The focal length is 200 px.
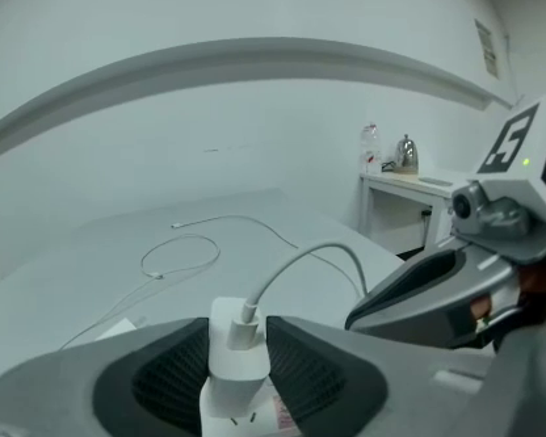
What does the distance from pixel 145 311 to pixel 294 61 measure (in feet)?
4.157

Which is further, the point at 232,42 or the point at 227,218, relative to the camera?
the point at 232,42

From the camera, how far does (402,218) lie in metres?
1.334

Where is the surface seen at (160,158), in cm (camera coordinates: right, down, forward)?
(-58.8, -33.2, 92.6)

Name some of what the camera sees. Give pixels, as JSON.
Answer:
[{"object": "white charger", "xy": [235, 399]}, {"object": "white cable", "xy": [299, 253]}]

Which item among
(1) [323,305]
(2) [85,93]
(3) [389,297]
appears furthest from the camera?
(2) [85,93]

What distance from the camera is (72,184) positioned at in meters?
0.818

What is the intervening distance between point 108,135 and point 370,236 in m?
1.731

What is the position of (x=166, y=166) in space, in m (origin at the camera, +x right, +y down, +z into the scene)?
(-0.564, -0.290, 0.944)

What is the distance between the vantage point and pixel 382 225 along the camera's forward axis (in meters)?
1.306

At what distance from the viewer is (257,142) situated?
1025mm

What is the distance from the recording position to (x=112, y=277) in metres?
0.311

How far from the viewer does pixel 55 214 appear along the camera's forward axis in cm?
82.3

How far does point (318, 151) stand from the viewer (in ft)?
3.641

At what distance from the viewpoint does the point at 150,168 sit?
0.925 metres

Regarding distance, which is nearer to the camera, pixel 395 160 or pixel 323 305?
pixel 323 305

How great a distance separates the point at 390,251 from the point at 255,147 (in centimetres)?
120.0

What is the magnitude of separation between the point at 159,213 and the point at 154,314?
0.663m
